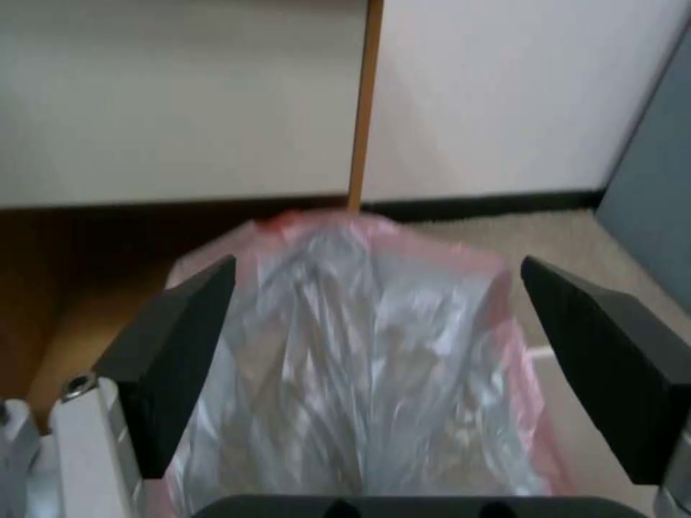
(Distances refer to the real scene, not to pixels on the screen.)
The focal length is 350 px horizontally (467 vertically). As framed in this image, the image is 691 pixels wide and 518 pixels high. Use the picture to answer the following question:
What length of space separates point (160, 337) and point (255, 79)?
231mm

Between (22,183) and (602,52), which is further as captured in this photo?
(602,52)

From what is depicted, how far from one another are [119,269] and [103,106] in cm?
35.4

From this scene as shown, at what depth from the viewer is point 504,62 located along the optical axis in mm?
679

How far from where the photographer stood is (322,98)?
11.82 inches

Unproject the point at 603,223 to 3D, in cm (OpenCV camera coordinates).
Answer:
(69.2, -7.0, 94.1)

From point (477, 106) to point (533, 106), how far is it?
13.2 cm

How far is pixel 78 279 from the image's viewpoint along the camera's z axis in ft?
1.740

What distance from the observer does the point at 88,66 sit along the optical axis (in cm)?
24.7

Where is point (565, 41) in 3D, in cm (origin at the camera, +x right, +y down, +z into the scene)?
(42.9, -31.8, 68.4)

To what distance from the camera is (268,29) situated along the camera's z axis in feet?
0.862

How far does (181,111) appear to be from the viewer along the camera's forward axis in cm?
27.6

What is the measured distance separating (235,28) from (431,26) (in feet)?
1.522

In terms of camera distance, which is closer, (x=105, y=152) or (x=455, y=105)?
(x=105, y=152)

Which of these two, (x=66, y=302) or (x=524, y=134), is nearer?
(x=66, y=302)

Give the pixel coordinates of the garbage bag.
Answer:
(360, 359)

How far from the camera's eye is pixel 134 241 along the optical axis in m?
0.591

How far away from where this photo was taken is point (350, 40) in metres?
0.282
